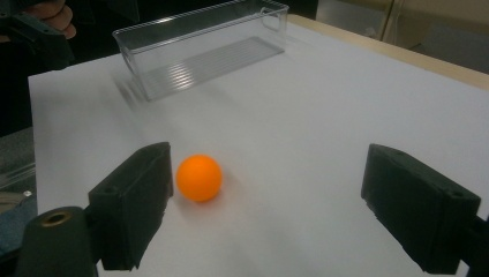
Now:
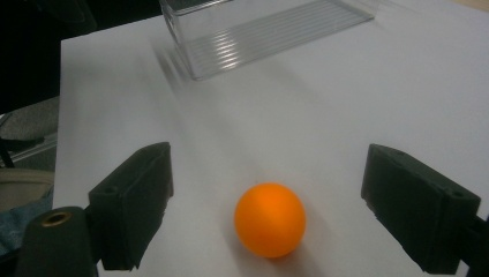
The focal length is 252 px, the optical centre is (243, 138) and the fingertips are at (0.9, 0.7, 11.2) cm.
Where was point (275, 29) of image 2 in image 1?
[211, 62]
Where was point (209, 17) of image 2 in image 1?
[158, 55]
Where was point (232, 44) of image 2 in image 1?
[177, 74]
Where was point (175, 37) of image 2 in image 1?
[132, 70]
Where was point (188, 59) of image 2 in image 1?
[143, 86]
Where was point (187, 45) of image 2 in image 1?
[142, 76]
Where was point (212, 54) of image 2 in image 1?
[162, 82]
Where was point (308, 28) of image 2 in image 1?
[236, 60]
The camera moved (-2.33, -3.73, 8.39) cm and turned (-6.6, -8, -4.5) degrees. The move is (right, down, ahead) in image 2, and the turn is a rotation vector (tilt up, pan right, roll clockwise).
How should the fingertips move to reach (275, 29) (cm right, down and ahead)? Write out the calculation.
Match in image 1: (211, 62)
Lens distortion: small
Corrected for the turn = (211, 62) rotated by (6.6, 8, 4.5) degrees = (253, 29)
Disparity in x = 253 - 275 = -22 px
Pixels from centre = 253 - 243 = 10 px
Depth = (focal length · move right - pixels from centre · move ahead) / disparity = (252 · (-2.33) - 10 · 8.39) / (-22) = (-587.16 - 83.9) / (-22) = -671.06 / (-22) = 30.5 cm
Right of the camera = (x - centre x) · depth / focal length = (275 - 243) · 30.5 / 252 = 3.9 cm
Down from the camera = (y - centre y) · depth / focal length = (29 - 138) · 30.5 / 252 = -13.2 cm
From the fingertips = (right, down, depth) - fingertips = (3.9, -13.2, 30.5) - (0.9, 0.7, 11.2) = (3.0, -13.9, 19.3) cm
Between the fingers? no
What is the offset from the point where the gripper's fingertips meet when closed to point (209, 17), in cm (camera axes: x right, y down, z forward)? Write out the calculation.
Match in image 1: (158, 55)
Lens distortion: small
Corrected for the turn = (158, 55) rotated by (6.6, 8, 4.5) degrees = (201, 20)
Disparity in x = 201 - 209 = -8 px, too small to triangulate
Depth ≈ 23.5 cm
Right of the camera = (x - centre x) · depth / focal length = (209 - 243) · 23.5 / 252 = -3.2 cm
Down from the camera = (y - centre y) · depth / focal length = (17 - 138) · 23.5 / 252 = -11.3 cm
From the fingertips = (right, down, depth) - fingertips = (-3.2, -11.3, 23.5) - (0.9, 0.7, 11.2) = (-4.1, -12.0, 12.3) cm
Between the fingers? no
